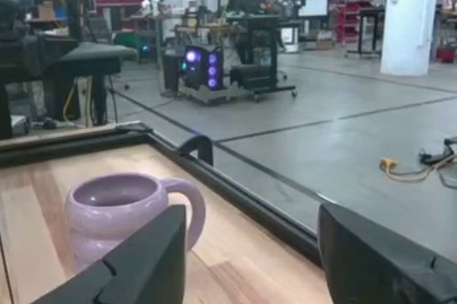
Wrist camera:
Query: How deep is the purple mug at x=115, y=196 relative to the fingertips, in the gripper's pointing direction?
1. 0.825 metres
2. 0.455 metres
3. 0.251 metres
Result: 3
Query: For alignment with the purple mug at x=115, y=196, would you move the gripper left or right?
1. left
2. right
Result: 1
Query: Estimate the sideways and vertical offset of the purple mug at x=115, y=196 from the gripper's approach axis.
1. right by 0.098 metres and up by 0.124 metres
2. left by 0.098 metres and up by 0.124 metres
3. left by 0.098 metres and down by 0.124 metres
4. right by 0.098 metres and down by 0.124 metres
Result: 3
